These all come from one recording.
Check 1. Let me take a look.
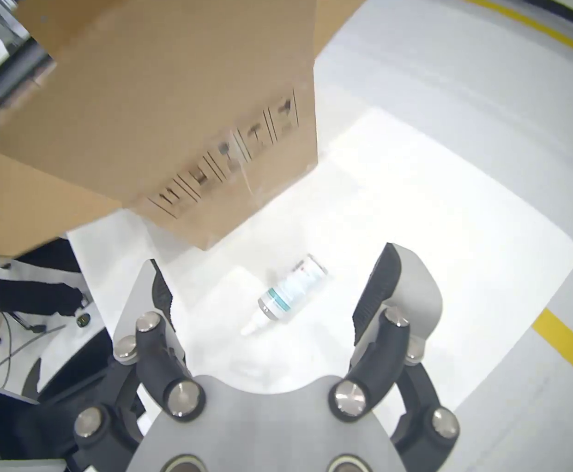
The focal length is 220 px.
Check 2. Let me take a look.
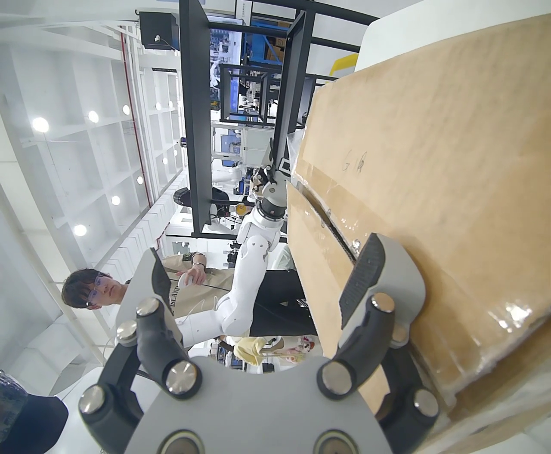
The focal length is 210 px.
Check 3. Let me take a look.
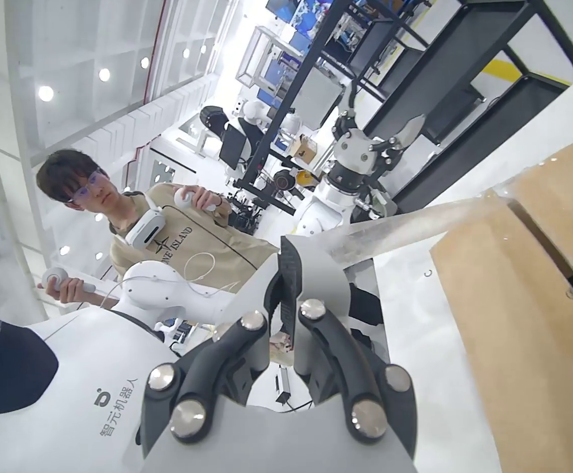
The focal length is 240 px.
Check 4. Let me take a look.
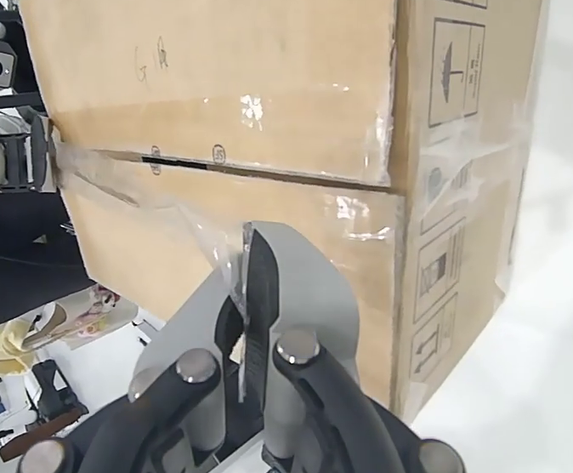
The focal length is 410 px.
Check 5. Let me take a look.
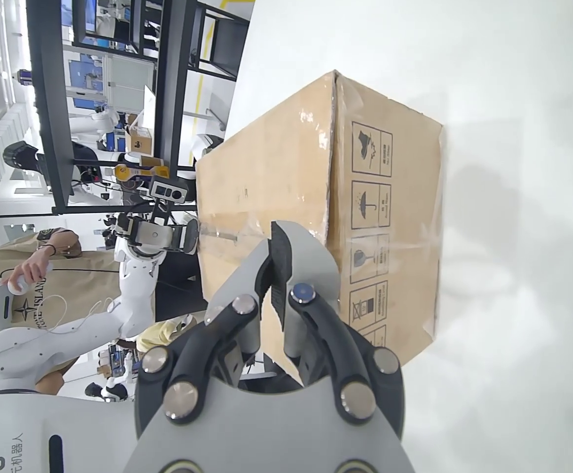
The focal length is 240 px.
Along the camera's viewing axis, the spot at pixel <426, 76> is 0.243 m out.
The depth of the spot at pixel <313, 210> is 0.168 m.
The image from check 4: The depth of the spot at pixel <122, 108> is 0.239 m.
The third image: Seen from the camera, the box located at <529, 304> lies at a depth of 0.215 m.
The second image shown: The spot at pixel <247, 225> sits 0.504 m from the camera.
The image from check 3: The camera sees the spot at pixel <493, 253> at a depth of 0.268 m.
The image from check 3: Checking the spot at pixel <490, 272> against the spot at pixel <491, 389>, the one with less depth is the spot at pixel <491, 389>.
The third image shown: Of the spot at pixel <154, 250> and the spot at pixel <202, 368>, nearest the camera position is the spot at pixel <202, 368>.
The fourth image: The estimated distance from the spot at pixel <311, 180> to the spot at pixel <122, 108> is 0.145 m.
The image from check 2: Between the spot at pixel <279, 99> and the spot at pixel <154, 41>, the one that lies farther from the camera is the spot at pixel <154, 41>.
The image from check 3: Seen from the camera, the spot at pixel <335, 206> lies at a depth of 0.439 m.
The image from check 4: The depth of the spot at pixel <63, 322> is 1.251 m.
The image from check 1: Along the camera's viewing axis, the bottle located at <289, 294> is 0.284 m out.
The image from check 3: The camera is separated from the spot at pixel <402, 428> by 0.060 m.
